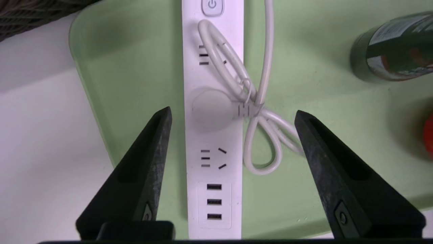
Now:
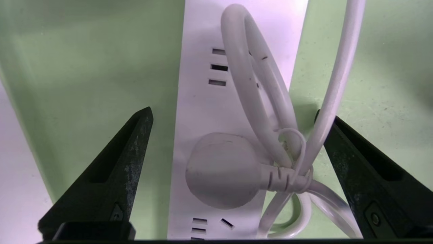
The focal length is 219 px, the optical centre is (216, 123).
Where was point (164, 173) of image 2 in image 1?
[180, 135]
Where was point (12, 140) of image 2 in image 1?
[83, 126]
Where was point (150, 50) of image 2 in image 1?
[165, 57]
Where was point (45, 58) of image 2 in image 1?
[104, 71]
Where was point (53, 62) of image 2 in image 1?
[109, 72]
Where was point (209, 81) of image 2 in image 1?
[199, 63]
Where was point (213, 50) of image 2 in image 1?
[199, 46]
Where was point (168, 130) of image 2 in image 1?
[180, 105]
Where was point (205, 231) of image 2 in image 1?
[209, 159]
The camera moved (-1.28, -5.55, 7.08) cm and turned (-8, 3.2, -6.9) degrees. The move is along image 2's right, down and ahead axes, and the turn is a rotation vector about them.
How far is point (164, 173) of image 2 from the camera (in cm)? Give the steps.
Same point in image 1: (180, 135)
Lens distortion: small
Corrected for the turn = (180, 135) rotated by (8, -3.2, 6.9) degrees = (168, 99)
Parallax in y = 99 - 173 = -74 px
Pixels from centre = 99 - 123 = -24 px
Depth = (focal length * move down - pixels from centre * move ahead) / parallax = (219 * (-5.55) - (-24) * 7.08) / (-74) = (-1215.45 - (-169.92)) / (-74) = -1045.53 / (-74) = 14.1 cm
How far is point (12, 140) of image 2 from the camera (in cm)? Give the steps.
Same point in image 1: (83, 126)
Lens distortion: small
Corrected for the turn = (83, 126) rotated by (8, -3.2, 6.9) degrees = (66, 77)
Parallax in y = 77 - 140 = -63 px
Pixels from centre = 77 - 123 = -46 px
Depth = (focal length * move down - pixels from centre * move ahead) / parallax = (219 * (-5.55) - (-46) * 7.08) / (-63) = (-1215.45 - (-325.68)) / (-63) = -889.77 / (-63) = 14.1 cm
